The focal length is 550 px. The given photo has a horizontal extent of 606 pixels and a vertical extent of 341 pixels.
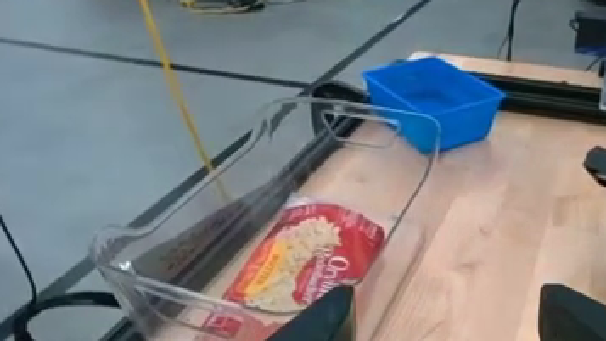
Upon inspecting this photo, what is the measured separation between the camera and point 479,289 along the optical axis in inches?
16.59

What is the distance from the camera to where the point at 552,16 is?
352.2 centimetres

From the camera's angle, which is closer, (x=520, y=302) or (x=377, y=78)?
(x=520, y=302)

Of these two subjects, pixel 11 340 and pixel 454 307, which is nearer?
pixel 454 307

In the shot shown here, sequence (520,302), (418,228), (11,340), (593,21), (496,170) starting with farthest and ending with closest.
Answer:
1. (593,21)
2. (11,340)
3. (496,170)
4. (418,228)
5. (520,302)

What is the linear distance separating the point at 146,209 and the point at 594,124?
1.730 m

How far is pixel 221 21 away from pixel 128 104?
133.0cm

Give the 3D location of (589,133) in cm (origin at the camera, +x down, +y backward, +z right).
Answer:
(-4.6, -61.3, 34.1)

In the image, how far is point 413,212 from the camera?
0.521m

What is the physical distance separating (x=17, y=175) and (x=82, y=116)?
20.93 inches

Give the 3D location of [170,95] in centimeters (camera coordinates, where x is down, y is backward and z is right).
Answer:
(-37.5, -298.1, -65.5)

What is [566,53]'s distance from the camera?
2958 millimetres

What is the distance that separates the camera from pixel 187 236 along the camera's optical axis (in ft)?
1.553

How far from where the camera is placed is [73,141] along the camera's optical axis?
2.626 m

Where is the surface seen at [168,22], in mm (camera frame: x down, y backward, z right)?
(-1018, -4090, -902)

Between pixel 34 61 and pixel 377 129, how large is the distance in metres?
3.385

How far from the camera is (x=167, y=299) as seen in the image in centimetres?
35.4

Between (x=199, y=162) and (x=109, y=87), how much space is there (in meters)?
1.059

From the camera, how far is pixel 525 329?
1.241 ft

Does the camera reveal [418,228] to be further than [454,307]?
Yes

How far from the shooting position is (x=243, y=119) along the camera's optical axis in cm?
267.3

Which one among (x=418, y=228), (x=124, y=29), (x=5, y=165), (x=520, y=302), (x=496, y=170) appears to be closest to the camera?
(x=520, y=302)

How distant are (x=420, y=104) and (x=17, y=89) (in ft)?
9.880
